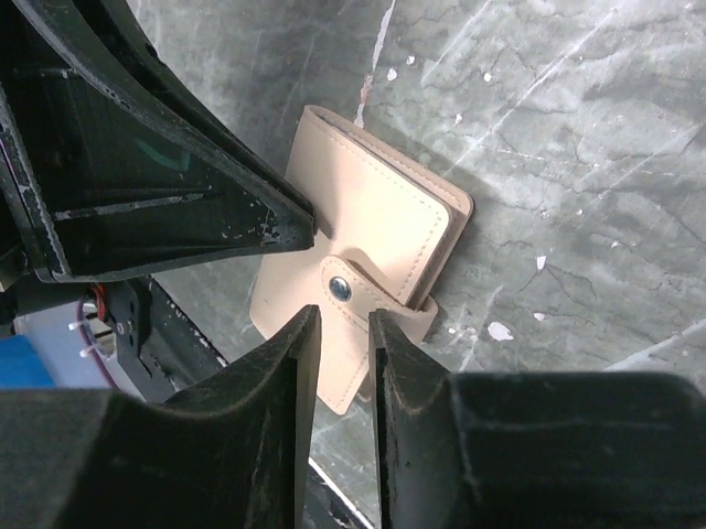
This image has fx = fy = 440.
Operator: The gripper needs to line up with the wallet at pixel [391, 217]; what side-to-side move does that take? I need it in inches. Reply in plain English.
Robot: Looks like 0.5 in to the right.
